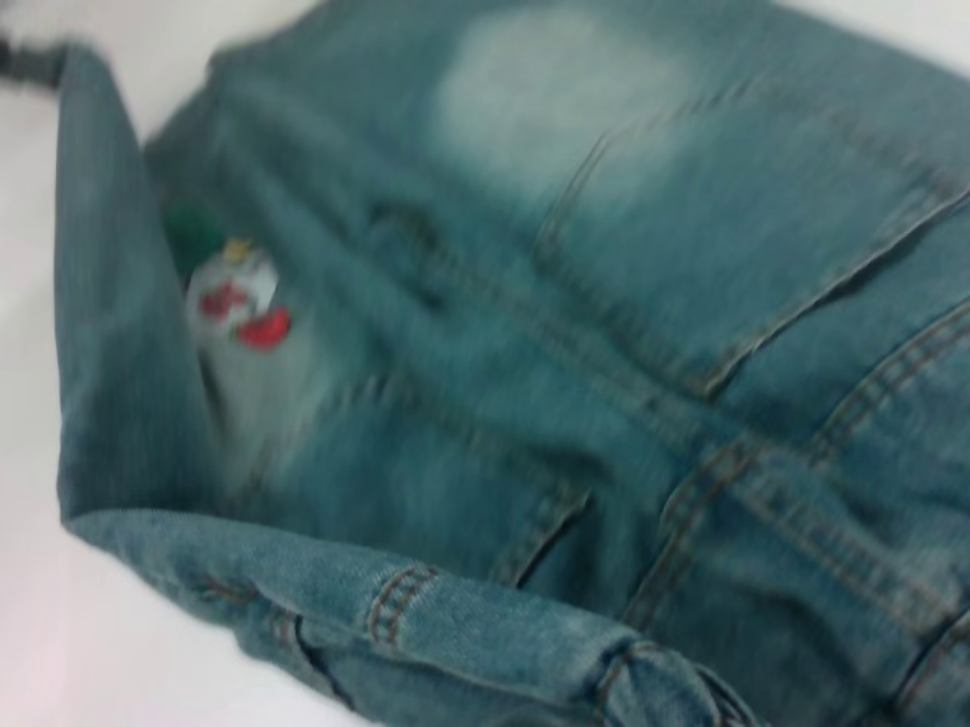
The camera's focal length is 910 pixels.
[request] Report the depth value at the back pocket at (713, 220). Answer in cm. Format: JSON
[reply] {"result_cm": 34.3}
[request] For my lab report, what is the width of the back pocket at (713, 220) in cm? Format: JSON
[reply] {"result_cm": 12.3}
